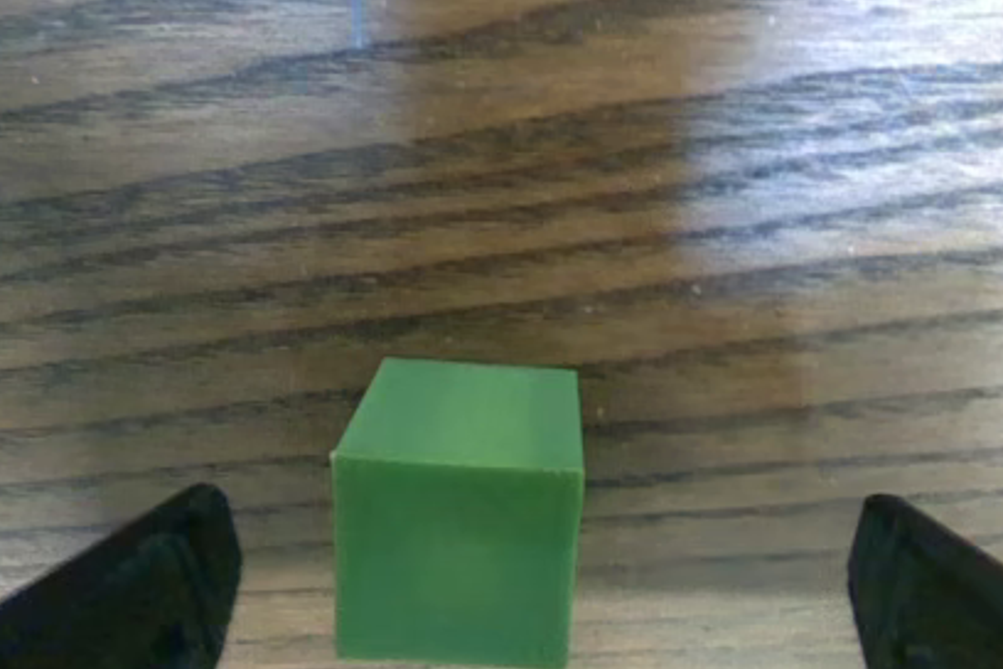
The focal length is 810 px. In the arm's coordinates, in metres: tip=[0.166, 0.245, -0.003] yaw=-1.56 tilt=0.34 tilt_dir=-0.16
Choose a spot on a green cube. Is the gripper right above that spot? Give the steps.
Green cube: at (458, 515)
Going straight down, the gripper lands at: (547, 527)
Error right in the image ~ -0.009 m
Error up in the image ~ 0.011 m
Image right, in the arm's axes = (cos(yaw), sin(yaw)) = (cos(-1.56), sin(-1.56)) = (0.011, -1.000)
Image up, in the arm's axes = (-sin(yaw), cos(yaw)) = (1.000, 0.011)
Move = error right * image right + error up * image up = -0.009 * (0.011, -1.000) + 0.011 * (1.000, 0.011) = (0.011, 0.009) m
Target = tip + move = (0.166, 0.245) + (0.011, 0.009) = (0.177, 0.254) m
Length of the move = sqrt(0.011**2 + 0.009**2) = 0.014 m
Lined up (within 0.02 m)? 0.014 < 0.02, so yes
